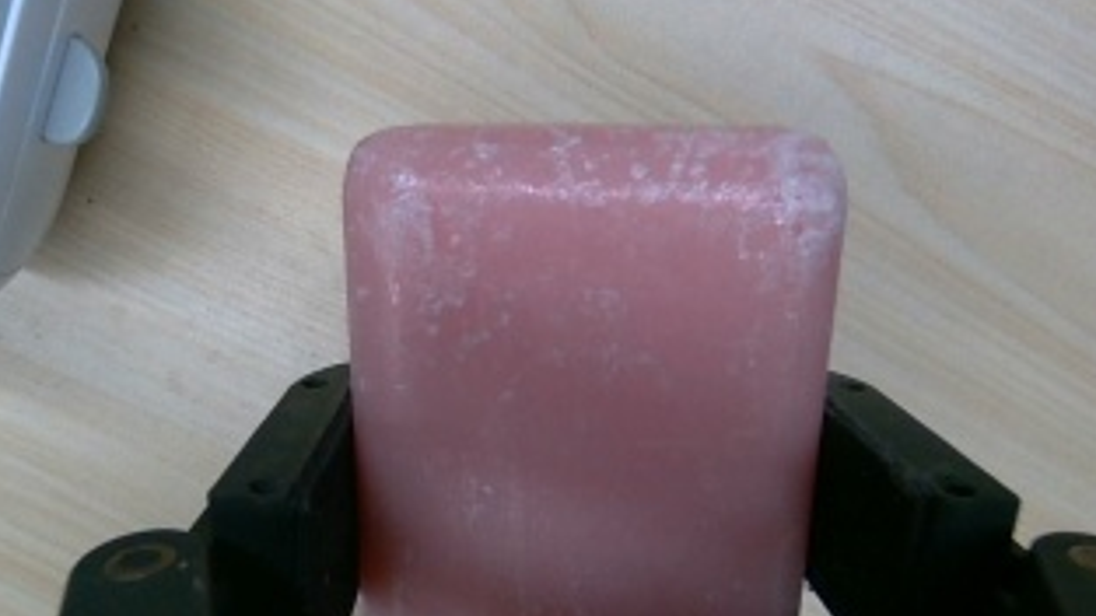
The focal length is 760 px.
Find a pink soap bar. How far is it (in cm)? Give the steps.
Pixel: (590, 267)
Endpoints: (358, 446), (814, 446)
Apparent size = 814 - 358 = 456 px
Physical size ~ 4.8 cm
Depth = focal length * physical size / apparent size = 760 * 4.8 / 456 = 8.0 cm
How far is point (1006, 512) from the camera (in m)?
0.069
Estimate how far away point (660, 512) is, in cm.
8.1
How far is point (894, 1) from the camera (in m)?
0.169
